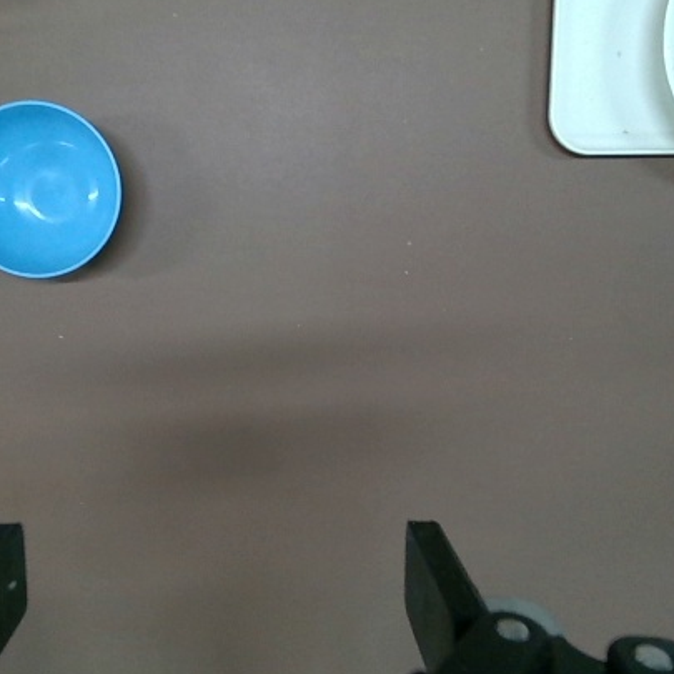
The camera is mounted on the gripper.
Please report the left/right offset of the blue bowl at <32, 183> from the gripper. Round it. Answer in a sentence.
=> To line the gripper up with the blue bowl at <32, 183>, it needs to move 18 cm to the left.
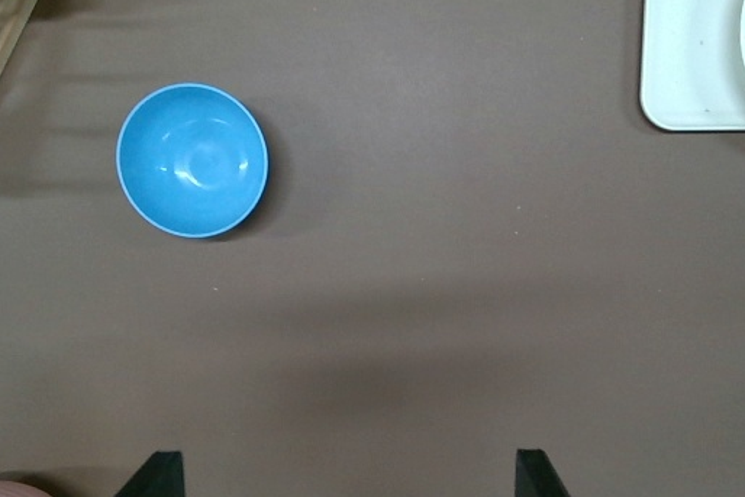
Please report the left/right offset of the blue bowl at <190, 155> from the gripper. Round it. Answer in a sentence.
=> To line the gripper up with the blue bowl at <190, 155>, it needs to move 18 cm to the left.
